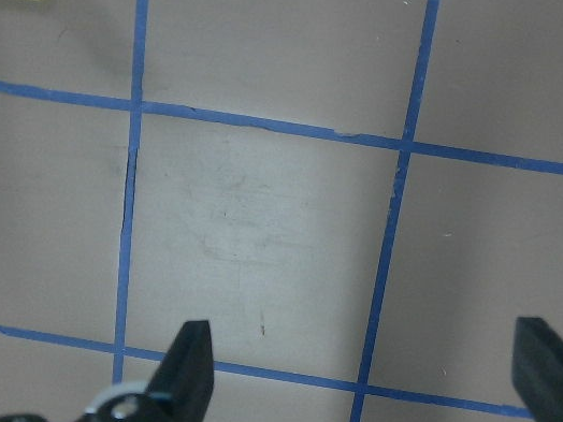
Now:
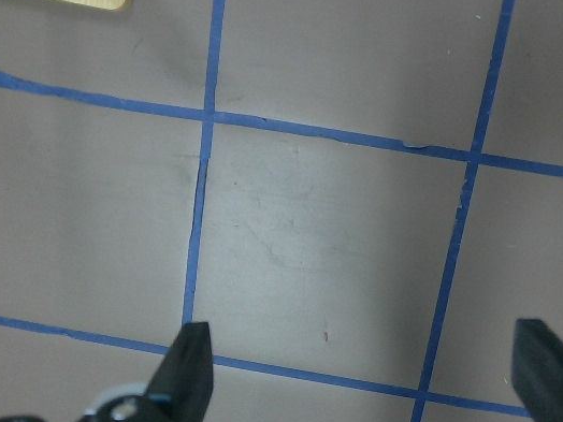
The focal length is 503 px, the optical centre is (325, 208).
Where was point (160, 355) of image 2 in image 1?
[96, 352]
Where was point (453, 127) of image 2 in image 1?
[384, 115]
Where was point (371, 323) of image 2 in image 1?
[308, 316]
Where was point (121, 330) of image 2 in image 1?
[56, 326]
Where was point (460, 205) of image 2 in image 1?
[393, 194]
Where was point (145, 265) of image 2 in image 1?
[77, 260]
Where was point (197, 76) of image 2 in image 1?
[123, 65]
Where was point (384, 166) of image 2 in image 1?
[315, 156]
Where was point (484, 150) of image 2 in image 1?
[415, 138]
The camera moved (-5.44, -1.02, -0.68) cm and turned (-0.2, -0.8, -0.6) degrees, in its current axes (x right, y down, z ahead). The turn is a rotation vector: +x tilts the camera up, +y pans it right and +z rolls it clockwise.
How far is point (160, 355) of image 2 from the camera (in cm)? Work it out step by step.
Match in image 1: (96, 352)
Lens distortion: small
Corrected for the turn = (96, 352) rotated by (0.2, 0.8, 0.6) degrees = (103, 347)
Shift in x = 103 − 160 = -57 px
Pixels from centre = 103 − 325 = -222 px
Depth = (focal length × move right − pixels from centre × move ahead) / shift = (503 × (-5.44) − (-222) × (-0.68)) / (-57) = (-2736.32 − 150.96) / (-57) = -2887.28 / (-57) = 50.7 cm
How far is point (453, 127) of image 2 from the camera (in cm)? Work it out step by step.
Match in image 1: (384, 115)
Lens distortion: small
Corrected for the turn = (384, 115) rotated by (0.2, 0.8, 0.6) degrees = (392, 114)
Shift in x = 392 − 453 = -61 px
Pixels from centre = 392 − 325 = 67 px
Depth = (focal length × move right − pixels from centre × move ahead) / shift = (503 × (-5.44) − 67 × (-0.68)) / (-61) = (-2736.32 − (-45.56)) / (-61) = -2690.76 / (-61) = 44.1 cm
